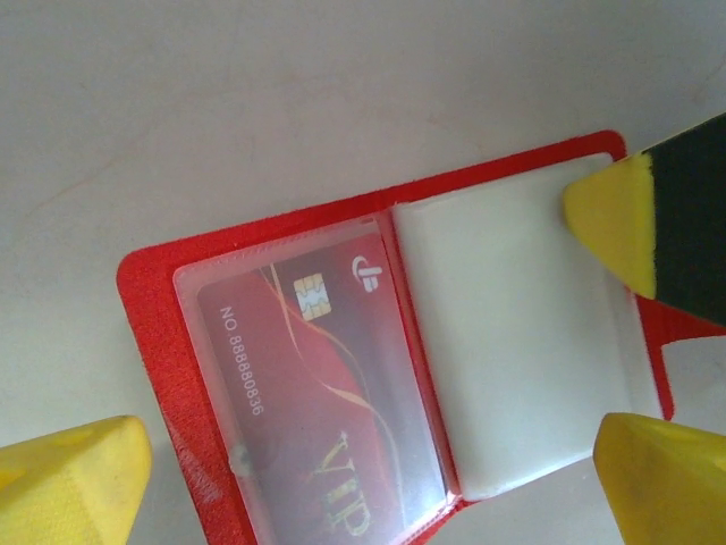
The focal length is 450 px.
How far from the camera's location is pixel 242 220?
12.8cm

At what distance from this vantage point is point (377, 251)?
0.420 ft

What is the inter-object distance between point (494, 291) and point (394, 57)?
77 millimetres

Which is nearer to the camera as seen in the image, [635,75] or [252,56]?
[252,56]

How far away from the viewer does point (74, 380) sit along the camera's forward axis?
122 millimetres

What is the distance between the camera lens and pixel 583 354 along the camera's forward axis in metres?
0.145

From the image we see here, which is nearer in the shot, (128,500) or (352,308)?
(128,500)

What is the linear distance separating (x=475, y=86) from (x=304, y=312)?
89 millimetres

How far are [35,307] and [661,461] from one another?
0.481ft

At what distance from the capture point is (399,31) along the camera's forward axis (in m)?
0.133

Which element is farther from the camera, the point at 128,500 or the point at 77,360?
the point at 77,360

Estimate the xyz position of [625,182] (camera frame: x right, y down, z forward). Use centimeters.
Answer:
(6.2, -2.1, 10.5)

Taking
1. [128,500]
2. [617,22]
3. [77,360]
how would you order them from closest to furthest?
1. [128,500]
2. [77,360]
3. [617,22]

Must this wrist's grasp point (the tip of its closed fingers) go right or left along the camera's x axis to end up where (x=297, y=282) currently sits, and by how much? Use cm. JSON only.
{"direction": "left", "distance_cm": 1.8}

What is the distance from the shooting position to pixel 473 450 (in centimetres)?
13.6

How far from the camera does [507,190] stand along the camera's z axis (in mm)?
136

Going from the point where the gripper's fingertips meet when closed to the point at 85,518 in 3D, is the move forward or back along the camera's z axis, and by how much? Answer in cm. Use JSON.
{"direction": "back", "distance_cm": 1.9}

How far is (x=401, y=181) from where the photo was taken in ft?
0.448

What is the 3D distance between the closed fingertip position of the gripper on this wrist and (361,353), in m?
0.031

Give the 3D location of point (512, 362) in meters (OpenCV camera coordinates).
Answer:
(0.046, 0.028, 0.137)

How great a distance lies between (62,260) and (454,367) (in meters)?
0.113

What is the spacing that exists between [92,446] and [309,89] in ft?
0.339

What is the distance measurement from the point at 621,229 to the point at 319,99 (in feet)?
0.292

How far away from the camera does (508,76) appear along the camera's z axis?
0.142 meters

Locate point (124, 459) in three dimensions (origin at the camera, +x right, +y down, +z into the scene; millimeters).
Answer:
(-46, 36, 86)

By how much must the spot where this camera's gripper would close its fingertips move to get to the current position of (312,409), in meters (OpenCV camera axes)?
(-0.015, 0.001, 0.021)

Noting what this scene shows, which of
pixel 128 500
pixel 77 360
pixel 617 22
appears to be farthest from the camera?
pixel 617 22
